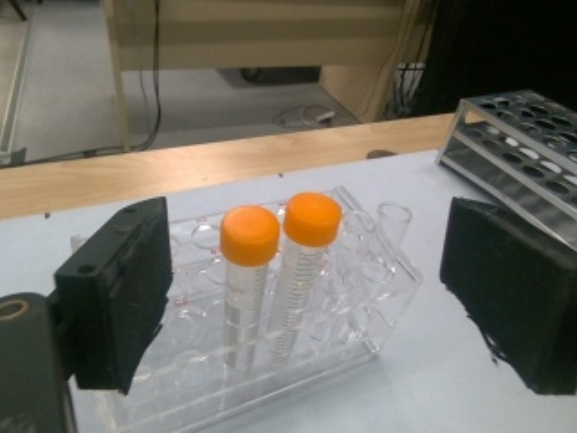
How far is the spot at pixel (467, 94) from me, looking through this camera in feet? Answer: 4.6 ft.
what depth is the spot at pixel (457, 154) at
Give it in feet. Answer: 1.4 ft.
What's the depth to the spot at pixel (482, 192) in feet? Answer: 1.3 ft.
Can you estimate how far the spot at pixel (204, 89) is from the spot at pixel (188, 73) in feet? Answer: 0.8 ft.
Checking: how far is the spot at pixel (82, 347) from my camera right now in feet? Answer: 0.2 ft.
